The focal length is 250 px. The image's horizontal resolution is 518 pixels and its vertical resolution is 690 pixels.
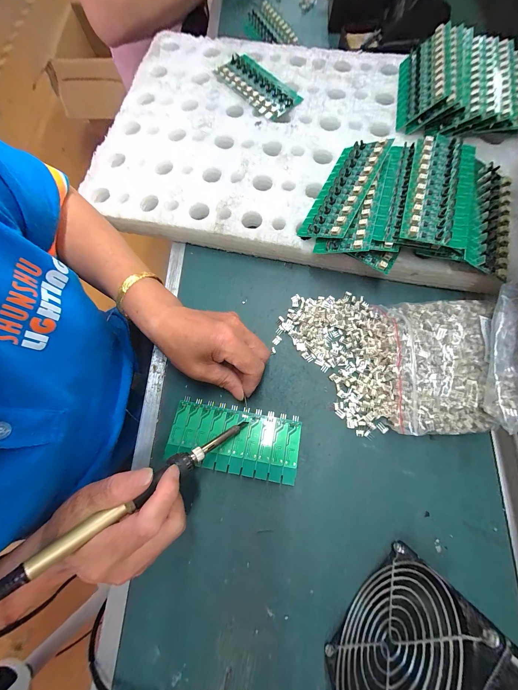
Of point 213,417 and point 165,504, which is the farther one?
point 213,417

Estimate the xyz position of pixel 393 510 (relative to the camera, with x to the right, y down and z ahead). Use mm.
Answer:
(136, 168, 247)

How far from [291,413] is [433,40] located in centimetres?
54.9

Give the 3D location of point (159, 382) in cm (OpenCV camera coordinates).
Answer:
(-11.8, 4.5, 29.8)

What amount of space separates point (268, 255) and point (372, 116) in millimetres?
258

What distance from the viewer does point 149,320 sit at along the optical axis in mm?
243

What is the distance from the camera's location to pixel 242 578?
238 mm

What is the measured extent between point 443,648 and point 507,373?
0.216 metres

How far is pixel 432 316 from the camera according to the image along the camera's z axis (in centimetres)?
27.7

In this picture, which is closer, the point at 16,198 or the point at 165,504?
the point at 165,504

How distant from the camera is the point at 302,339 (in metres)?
0.302

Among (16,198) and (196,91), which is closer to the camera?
(16,198)

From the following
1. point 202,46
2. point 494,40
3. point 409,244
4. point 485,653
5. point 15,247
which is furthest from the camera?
point 202,46

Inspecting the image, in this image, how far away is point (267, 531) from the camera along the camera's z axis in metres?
0.249

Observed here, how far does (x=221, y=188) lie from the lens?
336mm

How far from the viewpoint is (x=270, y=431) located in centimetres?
27.0

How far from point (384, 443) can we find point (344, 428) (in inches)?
1.74

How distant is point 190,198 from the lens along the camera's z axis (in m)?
0.331

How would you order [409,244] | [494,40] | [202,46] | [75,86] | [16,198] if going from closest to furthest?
[16,198] < [409,244] < [494,40] < [202,46] < [75,86]

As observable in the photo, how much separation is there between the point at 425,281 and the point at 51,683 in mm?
1595

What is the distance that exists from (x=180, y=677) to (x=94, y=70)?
1.743 metres

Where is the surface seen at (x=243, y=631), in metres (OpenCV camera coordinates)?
(-0.015, 0.267, 0.226)

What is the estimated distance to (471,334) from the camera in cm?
26.6
